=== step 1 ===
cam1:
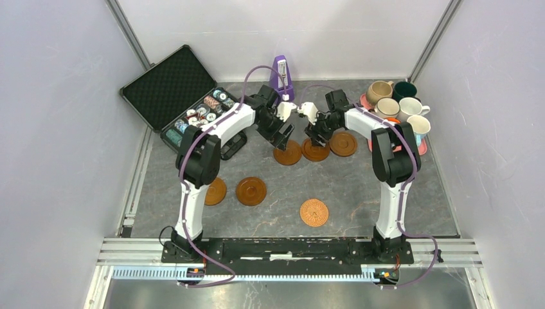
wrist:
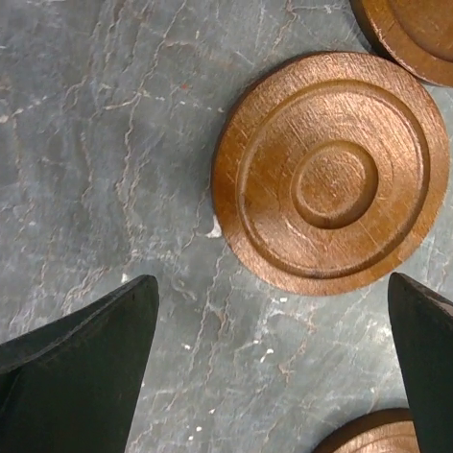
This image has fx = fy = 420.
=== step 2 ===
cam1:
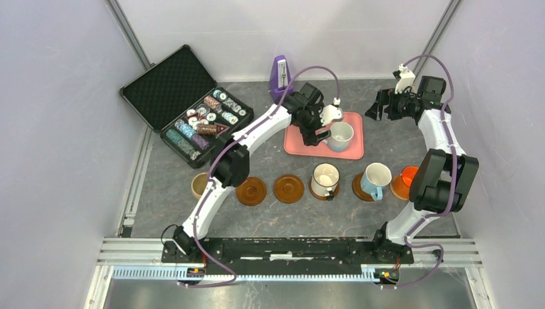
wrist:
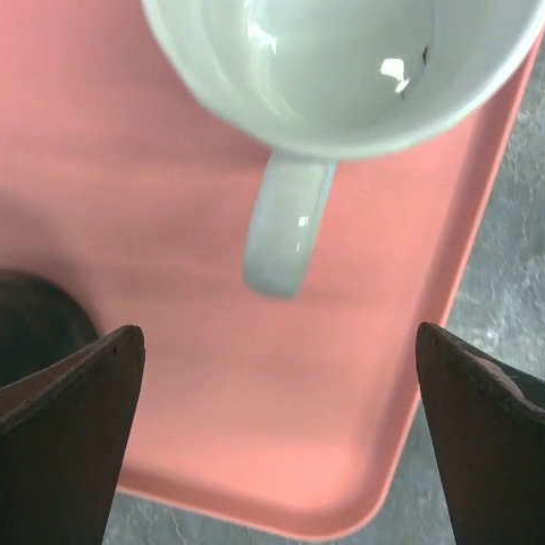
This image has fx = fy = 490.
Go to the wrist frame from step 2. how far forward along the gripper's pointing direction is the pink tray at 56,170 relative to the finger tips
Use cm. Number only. 8
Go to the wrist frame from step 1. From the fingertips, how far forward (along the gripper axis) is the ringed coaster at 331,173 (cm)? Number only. 6
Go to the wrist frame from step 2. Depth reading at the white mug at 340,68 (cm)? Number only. 18
